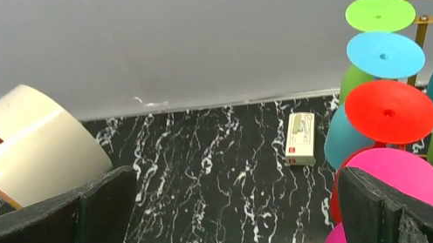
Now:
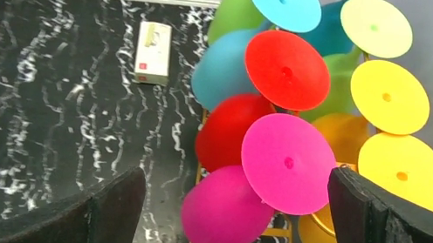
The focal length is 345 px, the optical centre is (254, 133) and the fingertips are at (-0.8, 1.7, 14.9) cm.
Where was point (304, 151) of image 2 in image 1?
[411, 180]
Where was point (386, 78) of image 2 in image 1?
out of view
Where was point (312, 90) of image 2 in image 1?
[418, 124]
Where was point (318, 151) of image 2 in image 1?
[428, 180]
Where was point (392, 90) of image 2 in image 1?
out of view
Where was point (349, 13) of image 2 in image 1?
out of view
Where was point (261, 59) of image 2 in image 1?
[360, 107]
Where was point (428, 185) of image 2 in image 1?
out of view
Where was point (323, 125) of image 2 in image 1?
out of view
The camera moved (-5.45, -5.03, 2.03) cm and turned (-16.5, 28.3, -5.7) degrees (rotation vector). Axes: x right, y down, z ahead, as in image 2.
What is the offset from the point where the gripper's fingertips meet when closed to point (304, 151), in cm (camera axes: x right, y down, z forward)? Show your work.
Same point in image 1: (411, 180)
Lens distortion: small
Corrected for the turn = (411, 180) rotated by (16.5, -28.3, 5.7) degrees = (230, 84)
Shift in x = 230 - 304 = -74 px
Pixels from centre = 230 - 254 = -24 px
Depth = (focal length * move right - pixels from centre * move ahead) / shift = (345 * (-5.45) - (-24) * 2.03) / (-74) = (-1880.25 - (-48.72)) / (-74) = -1831.53 / (-74) = 24.8 cm
Right of the camera = (x - centre x) * depth / focal length = (304 - 254) * 24.8 / 345 = 3.6 cm
Down from the camera = (y - centre y) * depth / focal length = (151 - 133) * 24.8 / 345 = 1.3 cm
From the fingertips = (right, down, depth) - fingertips = (3.6, 1.3, 24.8) - (-0.8, 1.7, 14.9) = (4.4, -0.4, 9.9) cm
Between the fingers? no
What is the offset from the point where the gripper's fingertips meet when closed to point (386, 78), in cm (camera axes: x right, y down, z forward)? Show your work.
Same point in image 1: out of view, so can't triangulate
Depth by eye: about 30.6 cm
Right of the camera = (x - centre x) * depth / focal length = (386 - 254) * 30.6 / 345 = 11.7 cm
Down from the camera = (y - centre y) * depth / focal length = (78 - 133) * 30.6 / 345 = -4.9 cm
From the fingertips = (right, down, depth) - fingertips = (11.7, -4.9, 30.6) - (-0.8, 1.7, 14.9) = (12.5, -6.6, 15.7) cm
Between the fingers? no
